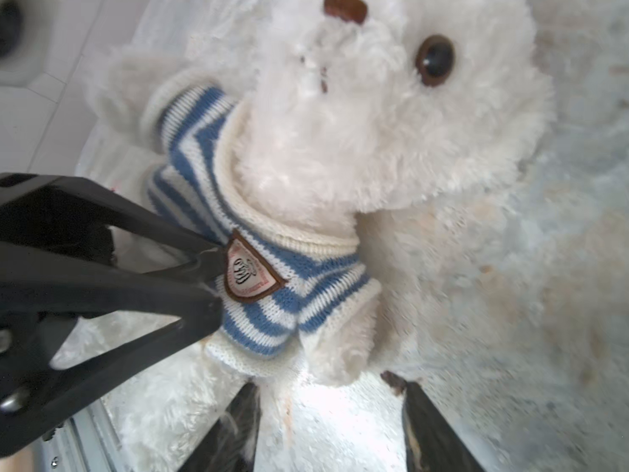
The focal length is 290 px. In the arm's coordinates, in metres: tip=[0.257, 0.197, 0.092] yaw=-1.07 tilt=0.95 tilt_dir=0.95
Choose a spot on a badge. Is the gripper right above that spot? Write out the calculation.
Badge: at (251, 273)
Where the gripper would land: (394, 380)
Gap right in the picture ≈ -0.043 m
Gap up in the picture ≈ 0.048 m
Picture right, in the arm's axes = (cos(yaw), sin(yaw)) = (cos(-1.07), sin(-1.07)) = (0.480, -0.877)
Picture up, in the arm's axes = (-sin(yaw), cos(yaw)) = (0.877, 0.480)
Move = gap right × picture right + gap up × picture up = -0.043 × (0.480, -0.877) + 0.048 × (0.877, 0.480) = (0.021, 0.061) m
Goal = tip + move = (0.257, 0.197) + (0.021, 0.061) = (0.278, 0.258) m
Length of the move = √(0.021² + 0.061²) = 0.065 m
Lined up (within 0.02 m)? 0.065 ≥ 0.02, so no
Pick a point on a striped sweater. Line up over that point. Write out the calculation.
Striped sweater: at (266, 315)
Where the gripper would land: (394, 380)
Gap right in the picture ≈ -0.042 m
Gap up in the picture ≈ 0.030 m
Picture right, in the arm's axes = (cos(yaw), sin(yaw)) = (cos(-1.07), sin(-1.07)) = (0.480, -0.877)
Picture up, in the arm's axes = (-sin(yaw), cos(yaw)) = (0.877, 0.480)
Move = gap right × picture right + gap up × picture up = -0.042 × (0.480, -0.877) + 0.030 × (0.877, 0.480) = (0.006, 0.051) m
Goal = tip + move = (0.257, 0.197) + (0.006, 0.051) = (0.263, 0.248) m
Length of the move = √(0.006² + 0.051²) = 0.051 m
Lined up to begin with (within 0.02 m)? 0.051 ≥ 0.02, so no
